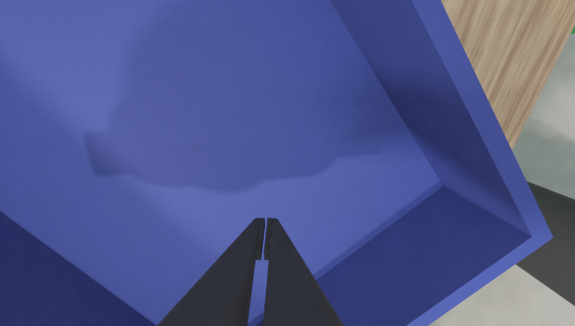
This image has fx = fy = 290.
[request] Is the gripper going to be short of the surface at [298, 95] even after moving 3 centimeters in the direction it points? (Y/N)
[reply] Y.
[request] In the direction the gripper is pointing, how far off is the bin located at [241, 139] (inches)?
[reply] Roughly 1.8 inches.
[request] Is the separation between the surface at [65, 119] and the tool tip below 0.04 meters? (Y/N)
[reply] N.
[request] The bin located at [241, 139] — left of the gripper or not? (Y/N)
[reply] Y.
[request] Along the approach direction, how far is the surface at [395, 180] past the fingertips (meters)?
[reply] Roughly 0.054 meters.
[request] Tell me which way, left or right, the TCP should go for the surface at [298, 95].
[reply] Right.
